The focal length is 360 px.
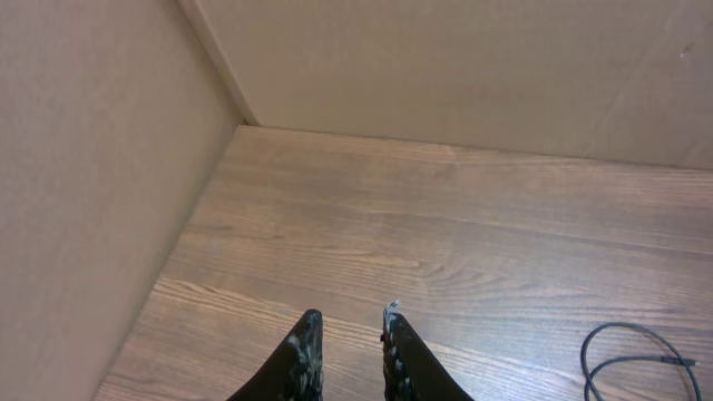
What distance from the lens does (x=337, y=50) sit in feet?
2.003

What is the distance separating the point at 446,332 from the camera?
0.551 m

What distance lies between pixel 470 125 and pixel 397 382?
0.658m

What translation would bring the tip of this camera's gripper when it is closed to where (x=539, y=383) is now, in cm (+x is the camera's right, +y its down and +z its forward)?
(25.3, 21.9, 40.1)

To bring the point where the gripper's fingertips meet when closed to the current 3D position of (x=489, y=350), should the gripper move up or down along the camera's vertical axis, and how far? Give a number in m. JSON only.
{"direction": "down", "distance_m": 0.185}

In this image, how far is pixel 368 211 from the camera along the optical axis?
68.3 cm

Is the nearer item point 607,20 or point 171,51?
point 607,20

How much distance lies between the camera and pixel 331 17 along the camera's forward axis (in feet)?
1.836

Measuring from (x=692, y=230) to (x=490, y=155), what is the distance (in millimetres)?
331

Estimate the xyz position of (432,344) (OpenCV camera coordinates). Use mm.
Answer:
(113, 217, 545)

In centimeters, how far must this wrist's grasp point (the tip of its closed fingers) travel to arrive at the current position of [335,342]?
51.3

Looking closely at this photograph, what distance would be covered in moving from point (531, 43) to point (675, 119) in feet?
0.860

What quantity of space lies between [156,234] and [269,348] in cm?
31.5

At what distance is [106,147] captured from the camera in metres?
0.567

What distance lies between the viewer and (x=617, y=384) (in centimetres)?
48.1

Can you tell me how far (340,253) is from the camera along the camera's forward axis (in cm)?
64.8

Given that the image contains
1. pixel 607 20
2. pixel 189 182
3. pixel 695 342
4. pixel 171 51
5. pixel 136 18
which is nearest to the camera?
pixel 607 20

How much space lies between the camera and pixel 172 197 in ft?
2.340

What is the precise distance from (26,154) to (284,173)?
0.407 m

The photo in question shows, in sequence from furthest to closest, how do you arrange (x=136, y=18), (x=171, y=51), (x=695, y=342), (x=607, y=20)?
(x=171, y=51)
(x=136, y=18)
(x=695, y=342)
(x=607, y=20)

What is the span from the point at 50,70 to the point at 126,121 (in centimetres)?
12.7

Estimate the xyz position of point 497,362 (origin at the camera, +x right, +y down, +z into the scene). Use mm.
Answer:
(201, 233, 519)

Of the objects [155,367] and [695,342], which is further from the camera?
[155,367]

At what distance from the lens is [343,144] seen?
0.776 metres

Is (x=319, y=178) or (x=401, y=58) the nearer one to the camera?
(x=401, y=58)

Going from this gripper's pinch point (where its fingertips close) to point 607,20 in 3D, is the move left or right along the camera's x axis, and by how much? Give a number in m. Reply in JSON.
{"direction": "right", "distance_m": 0.318}

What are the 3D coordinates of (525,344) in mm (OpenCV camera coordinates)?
(244, 209, 524)
